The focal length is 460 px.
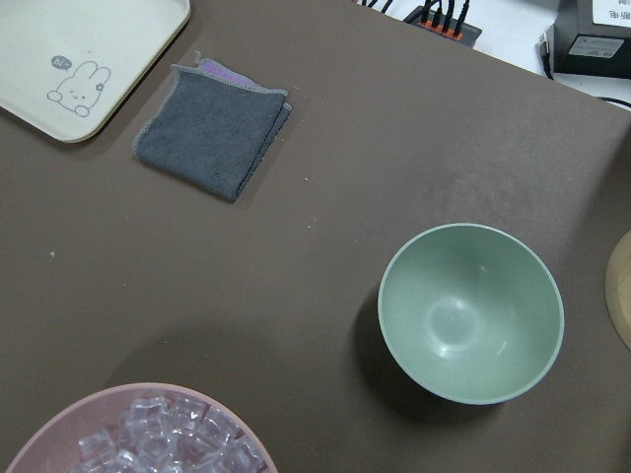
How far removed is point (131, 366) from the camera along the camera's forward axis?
401 mm

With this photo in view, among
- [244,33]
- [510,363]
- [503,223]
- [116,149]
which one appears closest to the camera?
[510,363]

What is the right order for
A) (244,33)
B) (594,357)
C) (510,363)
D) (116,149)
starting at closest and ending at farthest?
(510,363), (594,357), (116,149), (244,33)

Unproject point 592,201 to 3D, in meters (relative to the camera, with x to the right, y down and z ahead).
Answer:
(0.250, -0.031, 0.414)

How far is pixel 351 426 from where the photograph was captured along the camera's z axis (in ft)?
1.213

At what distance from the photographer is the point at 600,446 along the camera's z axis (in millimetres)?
350

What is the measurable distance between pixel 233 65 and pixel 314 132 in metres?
0.125

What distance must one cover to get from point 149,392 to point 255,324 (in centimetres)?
11.8

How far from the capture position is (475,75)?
0.467 m

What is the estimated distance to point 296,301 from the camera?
407 millimetres

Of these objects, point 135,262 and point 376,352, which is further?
point 135,262

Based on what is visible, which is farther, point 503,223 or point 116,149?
point 116,149

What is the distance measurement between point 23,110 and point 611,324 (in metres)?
0.617

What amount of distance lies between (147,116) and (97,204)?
10.7cm

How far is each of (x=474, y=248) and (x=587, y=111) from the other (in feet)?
0.660

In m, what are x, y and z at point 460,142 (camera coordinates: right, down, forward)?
(0.140, -0.090, 0.444)

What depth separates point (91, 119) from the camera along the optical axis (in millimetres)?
486

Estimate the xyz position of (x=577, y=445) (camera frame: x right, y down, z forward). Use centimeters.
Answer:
(20.2, 16.4, 35.2)

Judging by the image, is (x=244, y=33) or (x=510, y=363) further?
(x=244, y=33)

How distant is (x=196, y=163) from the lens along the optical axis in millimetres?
448

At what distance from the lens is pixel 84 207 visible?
0.455 metres

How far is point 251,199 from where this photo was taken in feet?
1.453

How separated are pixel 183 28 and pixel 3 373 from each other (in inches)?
15.75
